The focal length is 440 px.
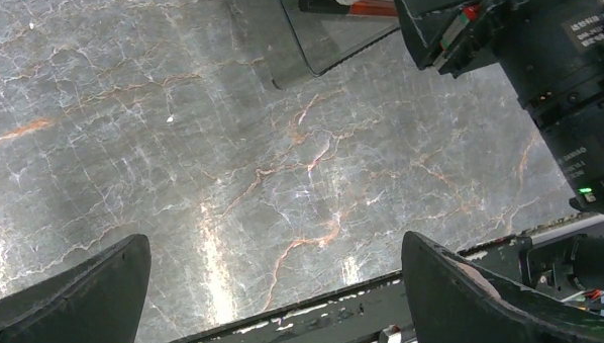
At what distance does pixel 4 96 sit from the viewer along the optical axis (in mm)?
270

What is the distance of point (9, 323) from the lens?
7.3 cm

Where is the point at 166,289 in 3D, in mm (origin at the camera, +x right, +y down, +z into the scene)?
(-99, 86, 308)

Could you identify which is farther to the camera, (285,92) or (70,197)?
(285,92)

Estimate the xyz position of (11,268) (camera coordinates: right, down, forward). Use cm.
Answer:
(-18.4, 6.1, 26.3)

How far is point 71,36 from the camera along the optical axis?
11.50 inches

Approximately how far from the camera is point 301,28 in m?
0.313

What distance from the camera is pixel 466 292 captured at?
0.099m

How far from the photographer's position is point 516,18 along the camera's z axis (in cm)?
23.5

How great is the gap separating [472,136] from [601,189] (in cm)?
26.1

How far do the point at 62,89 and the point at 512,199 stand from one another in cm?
46.2

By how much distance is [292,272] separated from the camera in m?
0.360

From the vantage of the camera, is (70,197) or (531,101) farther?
(70,197)

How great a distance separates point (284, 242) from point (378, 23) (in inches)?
7.49

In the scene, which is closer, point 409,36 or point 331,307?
point 409,36

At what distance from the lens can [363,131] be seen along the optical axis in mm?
408

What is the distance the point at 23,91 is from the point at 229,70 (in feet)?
0.478

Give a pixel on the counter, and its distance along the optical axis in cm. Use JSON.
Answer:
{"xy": [97, 127], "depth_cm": 29.6}
